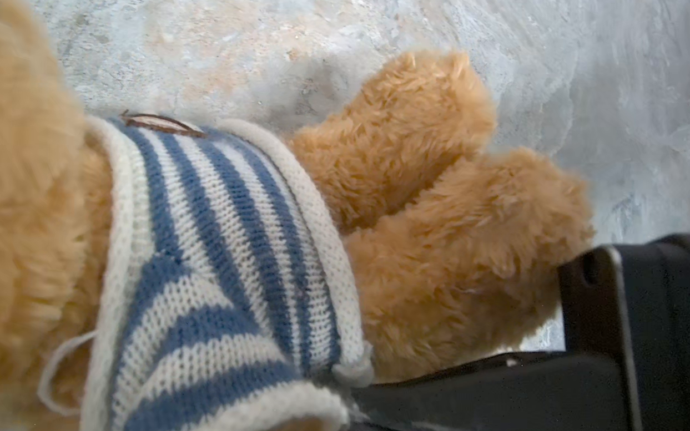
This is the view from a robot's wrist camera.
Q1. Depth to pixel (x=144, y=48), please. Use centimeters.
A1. Looks like 19.3 cm.

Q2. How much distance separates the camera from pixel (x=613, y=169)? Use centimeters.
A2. Estimated at 38.2 cm.

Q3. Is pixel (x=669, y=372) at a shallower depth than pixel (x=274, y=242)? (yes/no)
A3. Yes.

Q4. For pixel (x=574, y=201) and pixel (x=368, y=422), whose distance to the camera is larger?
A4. My answer is pixel (x=574, y=201).

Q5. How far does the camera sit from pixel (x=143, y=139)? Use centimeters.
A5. Depth: 10.5 cm.

